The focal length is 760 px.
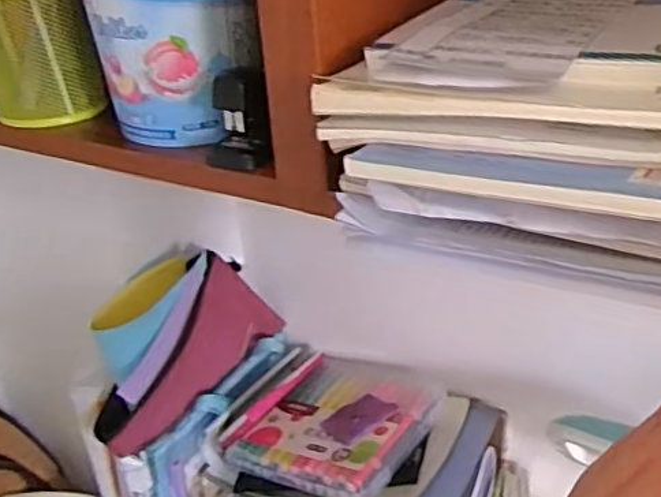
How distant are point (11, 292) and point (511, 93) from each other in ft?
2.923

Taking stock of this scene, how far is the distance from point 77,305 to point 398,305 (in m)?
0.462

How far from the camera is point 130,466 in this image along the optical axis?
82.4cm

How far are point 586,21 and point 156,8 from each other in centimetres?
26.1

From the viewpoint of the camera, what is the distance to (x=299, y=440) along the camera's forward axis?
827 mm

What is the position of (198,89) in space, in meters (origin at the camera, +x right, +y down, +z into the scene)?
(-0.087, -0.105, 0.516)

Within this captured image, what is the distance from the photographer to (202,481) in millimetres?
891

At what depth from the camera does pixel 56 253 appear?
1.070 metres

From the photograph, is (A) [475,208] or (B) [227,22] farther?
(B) [227,22]

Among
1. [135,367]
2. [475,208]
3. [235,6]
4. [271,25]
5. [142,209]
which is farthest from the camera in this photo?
[142,209]

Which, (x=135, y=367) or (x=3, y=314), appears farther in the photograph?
(x=3, y=314)

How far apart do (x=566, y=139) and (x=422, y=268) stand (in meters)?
0.677

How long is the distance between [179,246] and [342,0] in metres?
0.509

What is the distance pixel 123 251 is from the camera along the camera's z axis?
112.8 cm

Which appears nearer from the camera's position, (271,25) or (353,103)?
(353,103)

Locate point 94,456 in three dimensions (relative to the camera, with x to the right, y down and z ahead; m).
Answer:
(-0.253, 0.225, 0.831)

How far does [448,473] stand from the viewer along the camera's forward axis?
0.791 m

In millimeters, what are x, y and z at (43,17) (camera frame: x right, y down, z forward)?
(-204, -164, 560)

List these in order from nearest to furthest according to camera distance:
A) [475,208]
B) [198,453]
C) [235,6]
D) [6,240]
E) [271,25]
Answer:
[475,208], [271,25], [235,6], [198,453], [6,240]

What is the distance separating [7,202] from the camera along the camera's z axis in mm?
977

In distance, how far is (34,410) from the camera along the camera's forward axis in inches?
44.71

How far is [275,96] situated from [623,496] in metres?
0.285

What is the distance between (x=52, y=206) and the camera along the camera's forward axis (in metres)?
1.024
